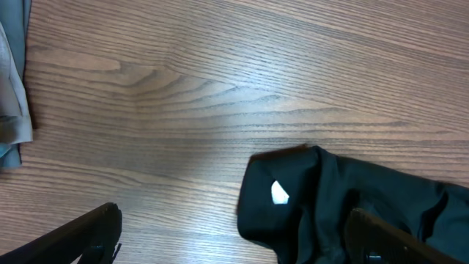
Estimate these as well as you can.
Q: To push the fabric at x=331, y=183 off the nearer of the photo's left and right edges, which side of it do I poke, right or left?
A: left
Q: Reading the photo left to right like a line of English text, do you come to the cloth at x=18, y=15 after or before the photo's centre?
A: before
